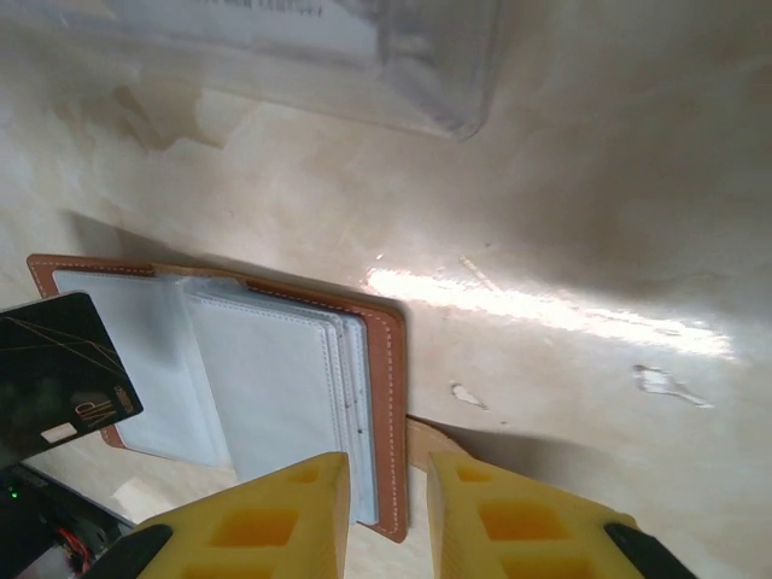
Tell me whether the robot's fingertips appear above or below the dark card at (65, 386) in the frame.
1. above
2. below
2
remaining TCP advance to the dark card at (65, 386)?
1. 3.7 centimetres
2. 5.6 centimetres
2
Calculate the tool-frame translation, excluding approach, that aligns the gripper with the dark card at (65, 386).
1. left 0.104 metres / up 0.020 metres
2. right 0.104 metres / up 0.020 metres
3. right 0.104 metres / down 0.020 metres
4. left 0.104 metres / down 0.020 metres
4
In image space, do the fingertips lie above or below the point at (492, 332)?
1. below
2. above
1
